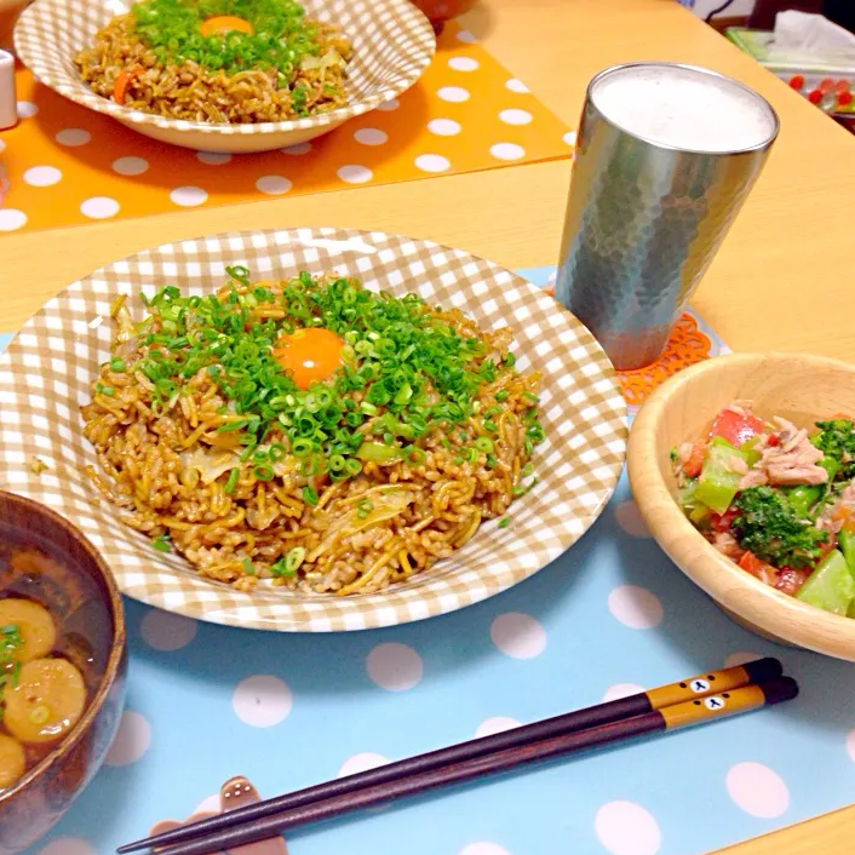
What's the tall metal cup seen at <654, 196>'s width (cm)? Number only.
6.5
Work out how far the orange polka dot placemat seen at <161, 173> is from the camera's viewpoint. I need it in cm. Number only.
68.5
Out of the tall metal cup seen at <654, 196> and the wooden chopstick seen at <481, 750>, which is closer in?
wooden chopstick
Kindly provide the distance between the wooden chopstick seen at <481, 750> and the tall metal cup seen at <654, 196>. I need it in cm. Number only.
22.5
